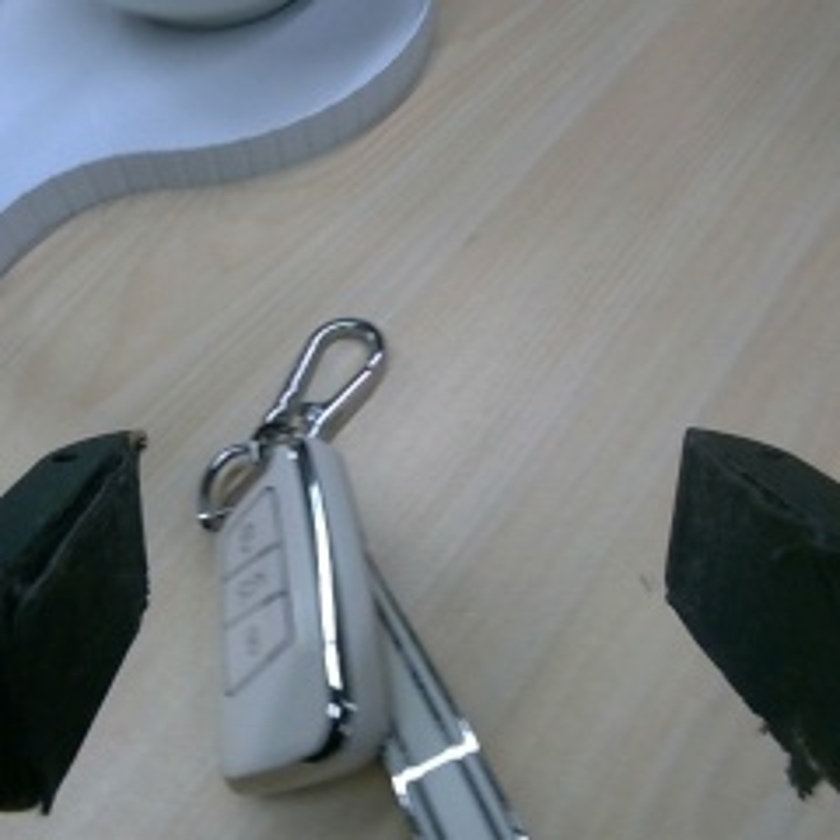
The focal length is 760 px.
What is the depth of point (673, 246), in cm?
21.9
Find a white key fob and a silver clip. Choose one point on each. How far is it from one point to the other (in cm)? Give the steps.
White key fob: at (306, 701), depth: about 13.7 cm
Silver clip: at (302, 418), depth: about 19.7 cm
Offset in the image plane: about 5.2 cm
Depth offset = 19.7 - 13.7 = 6.0 cm
Distance = sqrt(offset in the image plane^2 + depth offset^2) = sqrt(5.2^2 + 6.0^2) = 7.9 cm
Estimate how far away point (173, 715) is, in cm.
16.6
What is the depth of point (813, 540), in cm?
7.1
